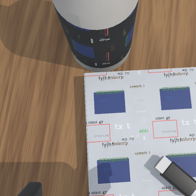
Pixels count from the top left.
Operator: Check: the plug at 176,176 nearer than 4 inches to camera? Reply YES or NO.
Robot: NO
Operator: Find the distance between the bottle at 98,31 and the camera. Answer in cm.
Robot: Around 20.3 centimeters.
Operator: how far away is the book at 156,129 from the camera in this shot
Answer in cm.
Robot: I'd say 26.5 centimeters.
